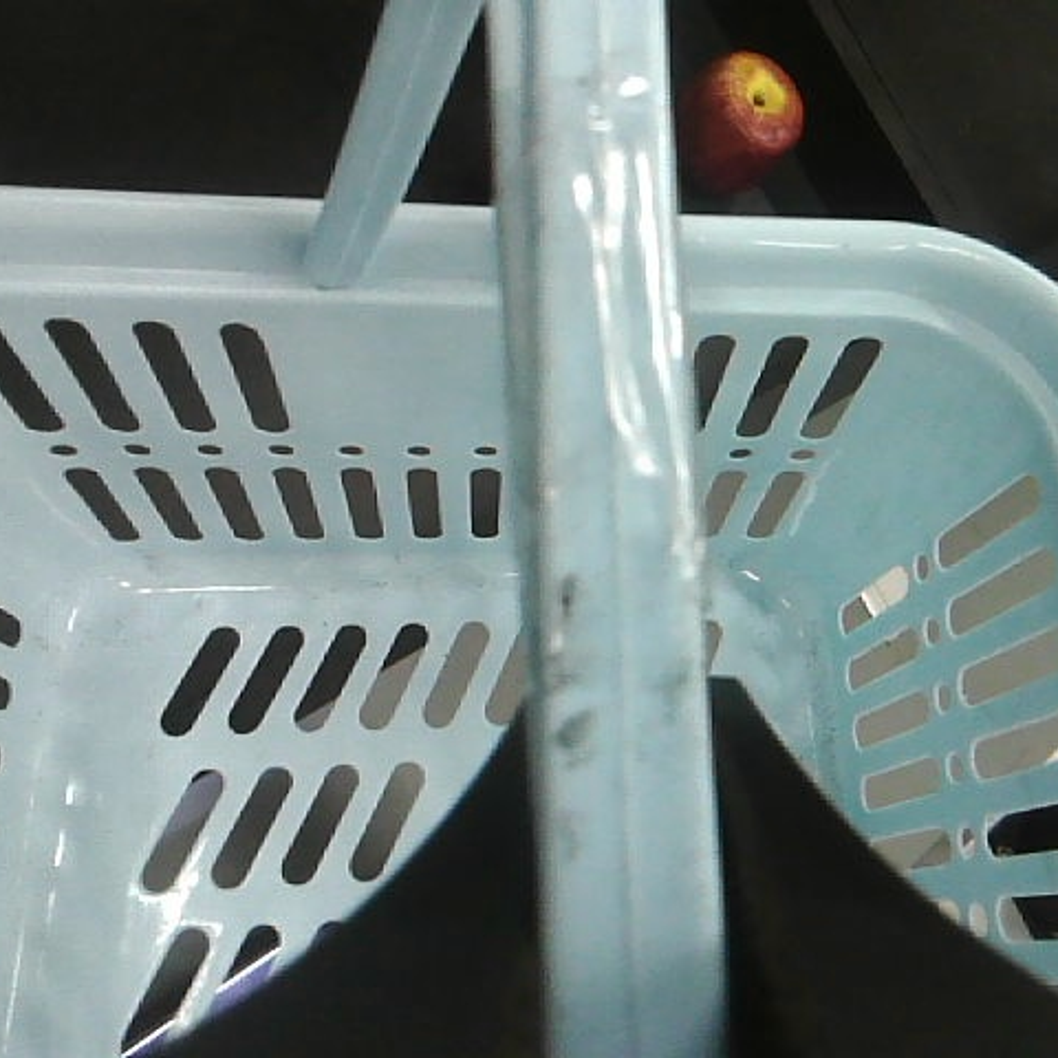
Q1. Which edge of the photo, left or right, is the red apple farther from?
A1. left

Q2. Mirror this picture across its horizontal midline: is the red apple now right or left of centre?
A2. right

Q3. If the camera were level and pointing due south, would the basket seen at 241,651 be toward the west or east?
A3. east

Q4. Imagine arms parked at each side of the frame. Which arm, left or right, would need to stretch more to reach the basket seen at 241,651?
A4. right

